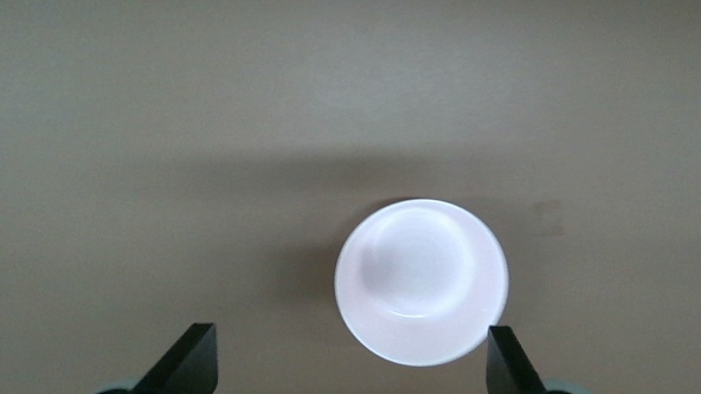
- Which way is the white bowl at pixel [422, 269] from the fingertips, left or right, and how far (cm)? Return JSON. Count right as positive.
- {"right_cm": 4.1}
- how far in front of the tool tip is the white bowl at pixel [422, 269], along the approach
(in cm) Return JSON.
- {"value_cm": 19.0}
